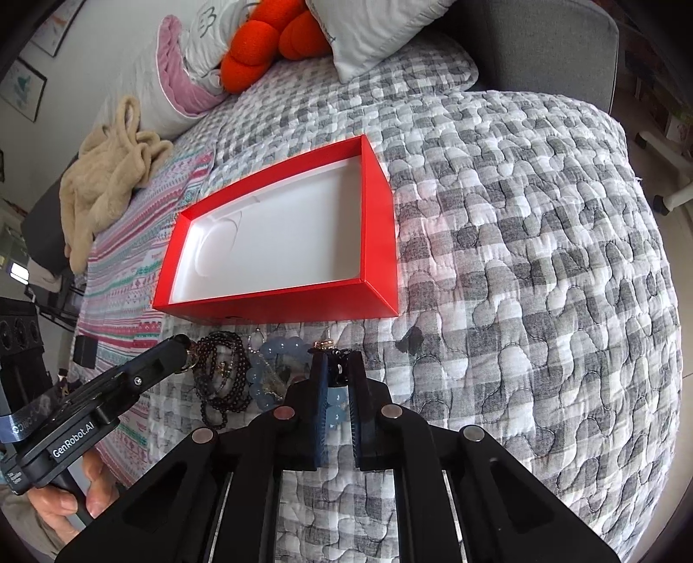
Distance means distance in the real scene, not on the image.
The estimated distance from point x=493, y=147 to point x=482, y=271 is 106 mm.
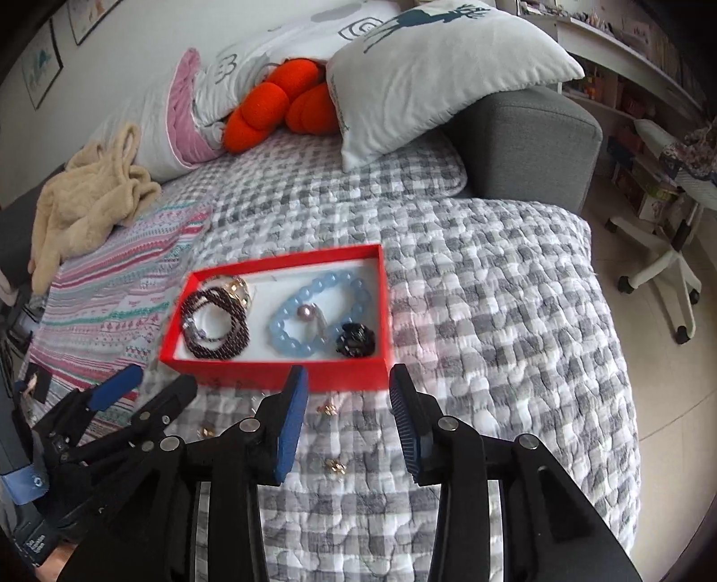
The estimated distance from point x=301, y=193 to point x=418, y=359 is 315 mm.
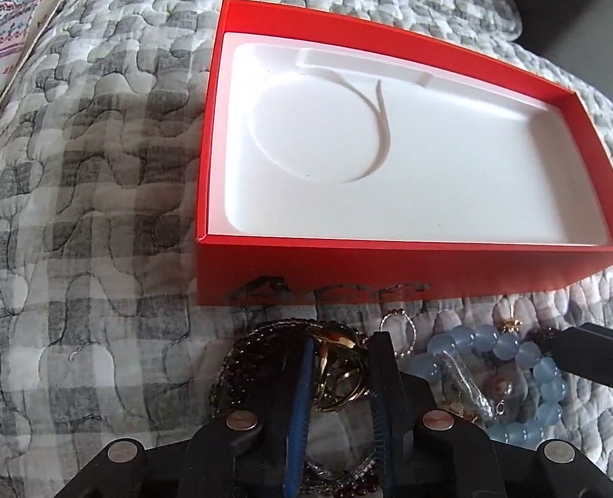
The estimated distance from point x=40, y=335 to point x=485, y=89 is 207 mm.
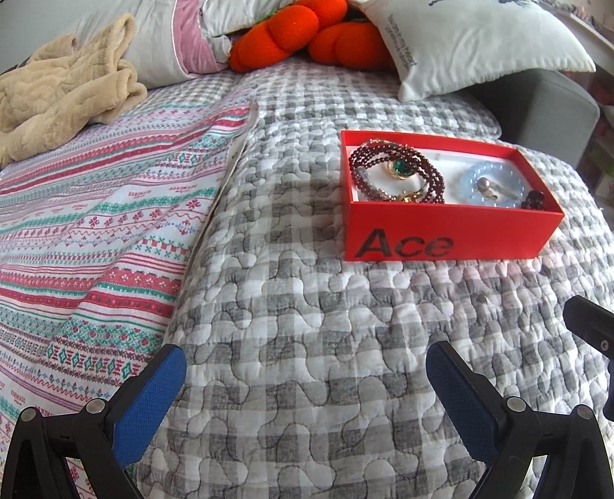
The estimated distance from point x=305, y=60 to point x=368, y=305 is 723 mm.
